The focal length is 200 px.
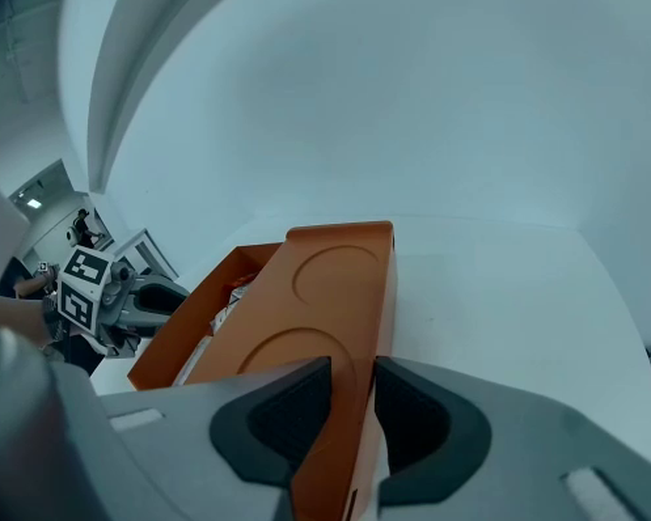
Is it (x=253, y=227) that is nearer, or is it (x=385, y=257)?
(x=385, y=257)

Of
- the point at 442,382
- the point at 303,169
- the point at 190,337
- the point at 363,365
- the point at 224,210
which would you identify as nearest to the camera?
the point at 442,382

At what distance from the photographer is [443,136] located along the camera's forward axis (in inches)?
9.72

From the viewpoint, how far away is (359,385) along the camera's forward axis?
10.2 cm

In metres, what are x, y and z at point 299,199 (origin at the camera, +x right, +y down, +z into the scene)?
(-0.067, -0.150, 0.482)

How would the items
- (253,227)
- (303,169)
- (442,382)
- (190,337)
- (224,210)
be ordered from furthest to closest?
(224,210) > (253,227) > (303,169) > (190,337) > (442,382)

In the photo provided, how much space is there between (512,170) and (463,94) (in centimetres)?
14.4

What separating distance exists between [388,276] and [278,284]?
0.09 meters

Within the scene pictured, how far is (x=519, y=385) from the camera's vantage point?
0.345ft

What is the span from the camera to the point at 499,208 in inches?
10.27

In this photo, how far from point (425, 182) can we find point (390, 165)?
69 mm

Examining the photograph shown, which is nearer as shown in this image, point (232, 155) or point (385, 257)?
point (385, 257)

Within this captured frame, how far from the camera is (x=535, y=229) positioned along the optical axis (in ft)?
0.71

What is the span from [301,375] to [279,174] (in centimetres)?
46.8

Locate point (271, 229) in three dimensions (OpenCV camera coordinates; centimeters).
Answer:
(-13.0, -7.4, 47.5)

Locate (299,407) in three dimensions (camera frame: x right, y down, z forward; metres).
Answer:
(-0.013, 0.063, 0.074)

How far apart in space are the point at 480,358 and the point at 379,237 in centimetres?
15.4

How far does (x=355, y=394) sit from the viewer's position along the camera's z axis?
100mm

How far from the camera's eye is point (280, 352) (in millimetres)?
128

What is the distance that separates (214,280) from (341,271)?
8.13 inches

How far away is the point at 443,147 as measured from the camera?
0.26m

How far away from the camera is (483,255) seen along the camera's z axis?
22.6cm

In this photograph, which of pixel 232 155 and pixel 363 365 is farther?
pixel 232 155
